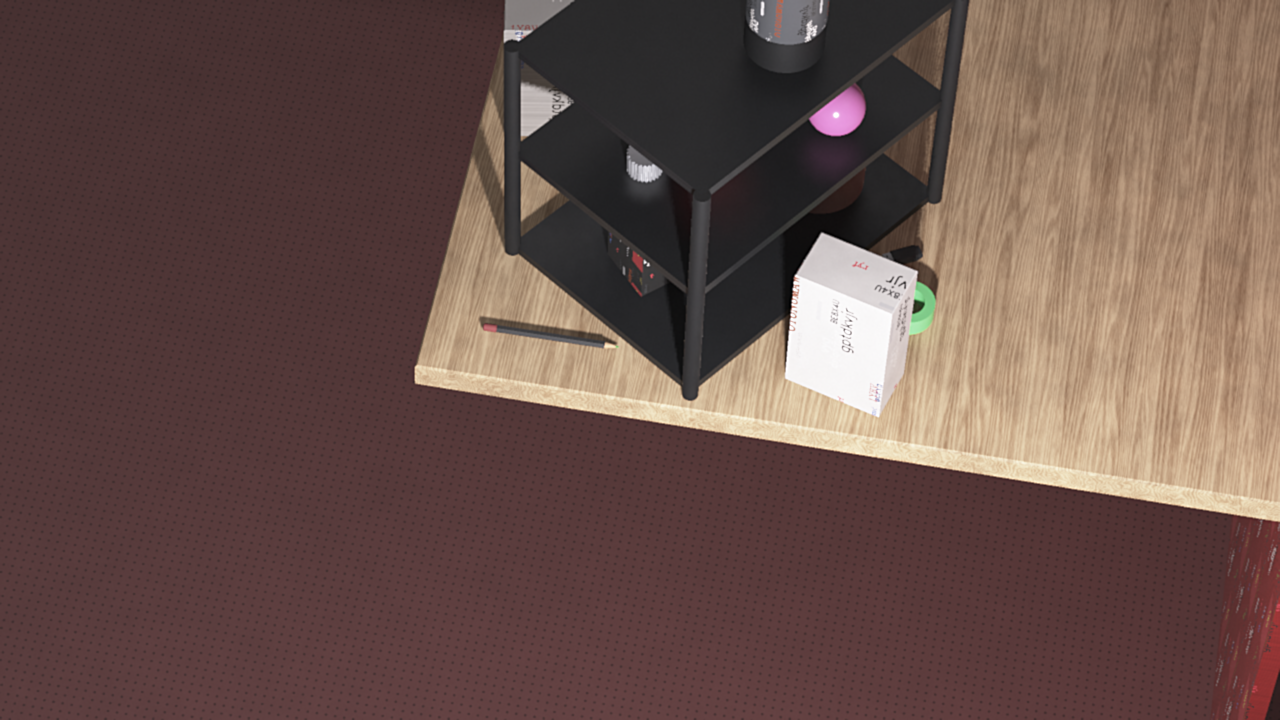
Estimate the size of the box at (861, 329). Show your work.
True span ≈ 12.2 cm
Edge pixels: (792, 301), (906, 347)
Apparent span = √((906 − 792)² + (347 − 301)²) = 123 px
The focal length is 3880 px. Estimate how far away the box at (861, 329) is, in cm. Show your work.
Distance from the camera = focal length × true span / apparent span = 3880 × 12.2 / 123 = 384.8 cm
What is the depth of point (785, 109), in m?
3.550
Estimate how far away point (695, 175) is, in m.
3.501
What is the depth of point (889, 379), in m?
3.699
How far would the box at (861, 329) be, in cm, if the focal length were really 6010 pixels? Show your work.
Distance from the camera = focal length × true span / apparent span = 6010 × 12.2 / 123 = 596.1 cm
